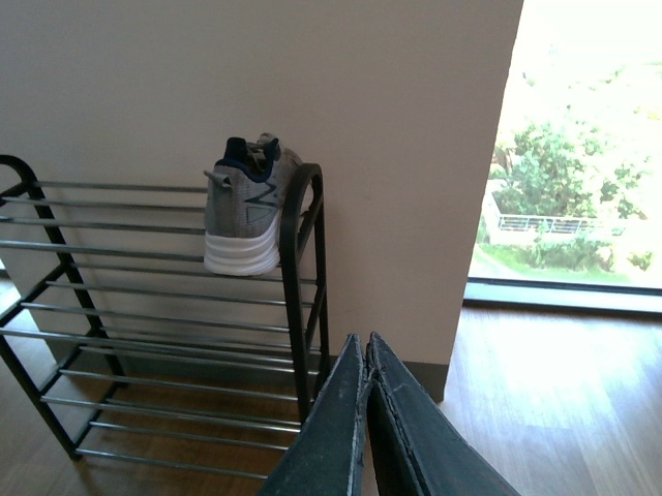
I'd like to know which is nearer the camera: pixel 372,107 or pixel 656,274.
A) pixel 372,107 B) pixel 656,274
A)
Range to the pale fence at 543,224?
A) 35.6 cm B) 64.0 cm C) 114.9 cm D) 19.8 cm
C)
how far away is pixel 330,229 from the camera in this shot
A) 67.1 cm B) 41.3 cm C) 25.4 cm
A)
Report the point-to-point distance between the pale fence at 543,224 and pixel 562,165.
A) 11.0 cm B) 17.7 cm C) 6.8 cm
B)
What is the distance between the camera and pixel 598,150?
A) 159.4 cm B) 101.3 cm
B)
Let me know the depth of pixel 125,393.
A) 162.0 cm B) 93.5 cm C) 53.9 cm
B)
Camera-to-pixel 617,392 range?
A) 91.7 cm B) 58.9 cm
A)
